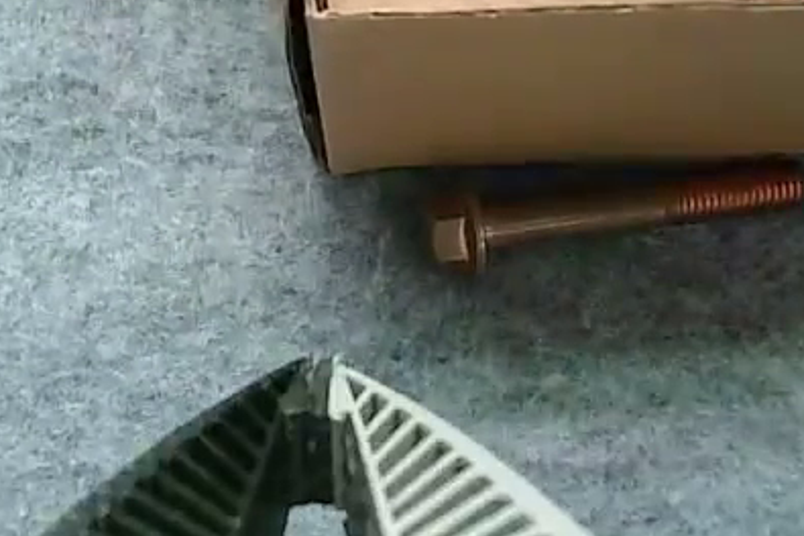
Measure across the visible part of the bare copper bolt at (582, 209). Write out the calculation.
Physical size ≈ 6.5 cm
Endpoints: (431, 241), (794, 165)
Size in the image = √((794 − 431)² + (241 − 165)²) = 371 px
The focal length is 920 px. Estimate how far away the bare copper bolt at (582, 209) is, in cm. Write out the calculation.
Depth = focal length × physical size ÷ size in the image = 920 × 6.5 ÷ 371 = 16.1 cm
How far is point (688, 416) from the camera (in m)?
0.16
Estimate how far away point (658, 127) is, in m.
0.15
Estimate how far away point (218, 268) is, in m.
0.16
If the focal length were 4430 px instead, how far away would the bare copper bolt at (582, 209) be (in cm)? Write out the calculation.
Depth = focal length × physical size ÷ size in the image = 4430 × 6.5 ÷ 371 = 77.6 cm
